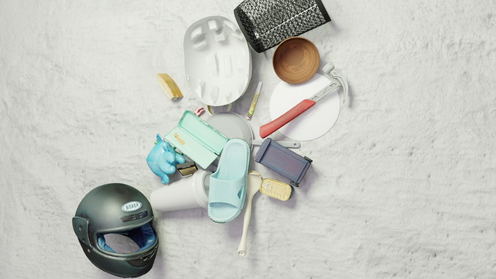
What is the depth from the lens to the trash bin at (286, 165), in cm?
110.8
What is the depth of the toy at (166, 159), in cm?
121.1
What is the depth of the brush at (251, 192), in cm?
113.1
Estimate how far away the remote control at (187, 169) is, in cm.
116.9
